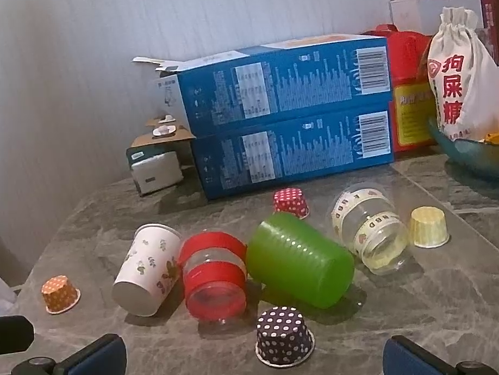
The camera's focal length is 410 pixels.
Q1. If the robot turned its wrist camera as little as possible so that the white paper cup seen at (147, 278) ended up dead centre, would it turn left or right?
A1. Left

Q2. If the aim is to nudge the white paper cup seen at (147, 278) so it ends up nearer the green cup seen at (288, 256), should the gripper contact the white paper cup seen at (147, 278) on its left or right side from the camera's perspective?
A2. Left

